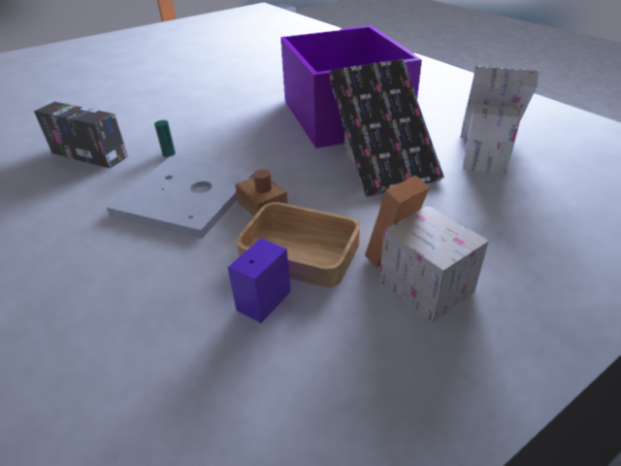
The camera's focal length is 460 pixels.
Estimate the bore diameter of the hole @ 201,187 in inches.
1.4 inches
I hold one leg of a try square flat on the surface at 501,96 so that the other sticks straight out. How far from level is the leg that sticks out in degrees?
38 deg
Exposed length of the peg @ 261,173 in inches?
1.0 inches
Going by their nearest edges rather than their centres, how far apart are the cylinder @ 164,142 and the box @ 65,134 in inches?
2.5 inches
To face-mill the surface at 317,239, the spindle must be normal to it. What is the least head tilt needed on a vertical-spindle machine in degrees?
0 deg
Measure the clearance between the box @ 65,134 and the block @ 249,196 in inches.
10.7 inches
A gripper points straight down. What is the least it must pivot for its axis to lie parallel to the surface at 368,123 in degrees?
52 deg
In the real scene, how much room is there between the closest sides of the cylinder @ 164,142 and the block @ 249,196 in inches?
8.4 inches
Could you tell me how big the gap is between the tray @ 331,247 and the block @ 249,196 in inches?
0.2 inches
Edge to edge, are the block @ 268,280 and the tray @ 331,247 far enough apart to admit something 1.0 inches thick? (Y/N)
N
